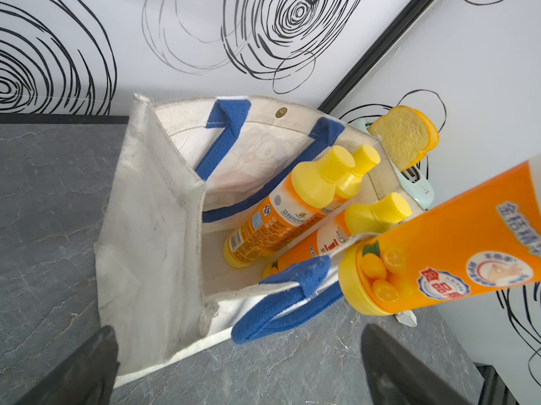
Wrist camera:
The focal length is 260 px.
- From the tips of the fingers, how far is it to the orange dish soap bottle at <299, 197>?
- Approximately 0.206 m.
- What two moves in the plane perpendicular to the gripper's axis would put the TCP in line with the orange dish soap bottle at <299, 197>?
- Right 0.067 m; down 0.051 m.
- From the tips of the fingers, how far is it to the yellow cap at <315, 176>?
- Approximately 0.208 m.
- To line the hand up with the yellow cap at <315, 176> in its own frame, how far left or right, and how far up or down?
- Right 0.082 m; down 0.028 m.
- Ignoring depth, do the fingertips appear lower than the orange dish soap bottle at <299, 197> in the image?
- Yes.
